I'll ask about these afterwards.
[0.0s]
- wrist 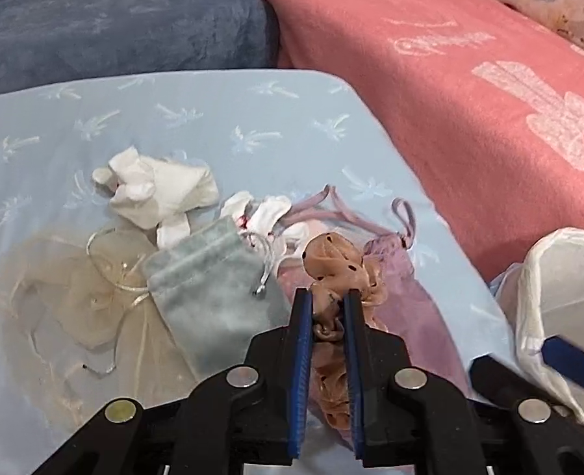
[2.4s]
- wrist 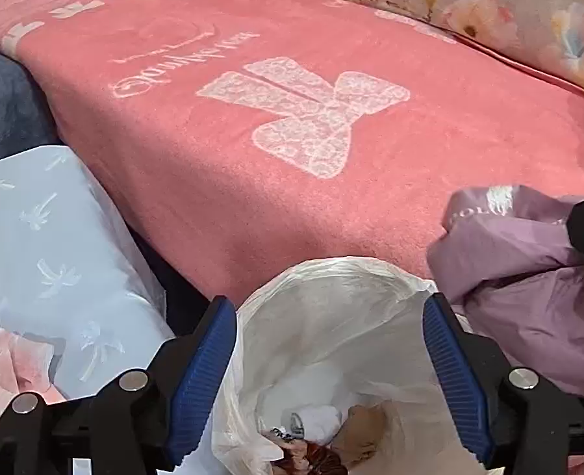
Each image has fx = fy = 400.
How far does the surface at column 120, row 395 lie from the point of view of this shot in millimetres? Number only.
77
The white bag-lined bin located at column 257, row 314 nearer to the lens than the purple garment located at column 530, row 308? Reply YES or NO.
NO
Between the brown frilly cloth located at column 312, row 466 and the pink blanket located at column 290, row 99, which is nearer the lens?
brown frilly cloth
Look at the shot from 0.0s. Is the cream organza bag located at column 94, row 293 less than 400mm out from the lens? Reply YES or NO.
YES
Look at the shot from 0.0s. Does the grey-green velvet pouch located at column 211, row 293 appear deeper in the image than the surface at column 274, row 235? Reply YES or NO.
NO
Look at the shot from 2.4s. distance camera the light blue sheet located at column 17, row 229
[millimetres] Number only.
345
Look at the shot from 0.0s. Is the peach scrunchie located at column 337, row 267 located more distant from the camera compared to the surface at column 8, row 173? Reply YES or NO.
NO
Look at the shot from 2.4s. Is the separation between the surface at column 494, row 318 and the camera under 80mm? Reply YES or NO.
NO
